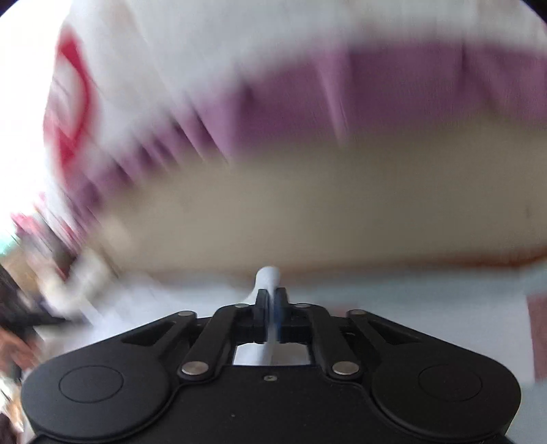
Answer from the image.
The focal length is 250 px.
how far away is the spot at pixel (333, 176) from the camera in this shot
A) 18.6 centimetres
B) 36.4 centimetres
A) 18.6 centimetres
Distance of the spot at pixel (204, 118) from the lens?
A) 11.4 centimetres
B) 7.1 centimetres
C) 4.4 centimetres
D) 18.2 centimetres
D) 18.2 centimetres
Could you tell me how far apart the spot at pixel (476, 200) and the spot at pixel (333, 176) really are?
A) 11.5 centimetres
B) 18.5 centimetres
A) 11.5 centimetres
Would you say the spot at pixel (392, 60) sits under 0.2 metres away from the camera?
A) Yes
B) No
A) Yes
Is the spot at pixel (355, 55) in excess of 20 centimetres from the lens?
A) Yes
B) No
B) No
